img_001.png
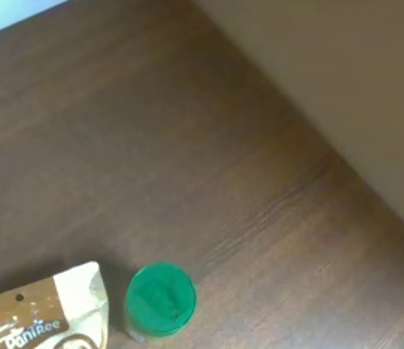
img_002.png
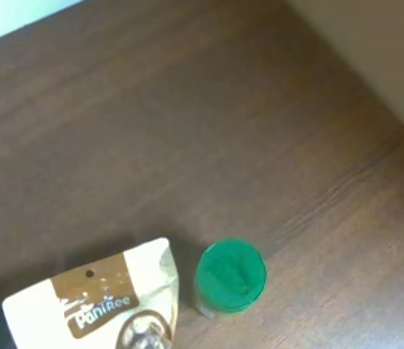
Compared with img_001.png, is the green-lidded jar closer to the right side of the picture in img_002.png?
Yes.
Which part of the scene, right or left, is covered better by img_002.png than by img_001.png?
Left.
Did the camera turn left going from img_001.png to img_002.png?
Yes.
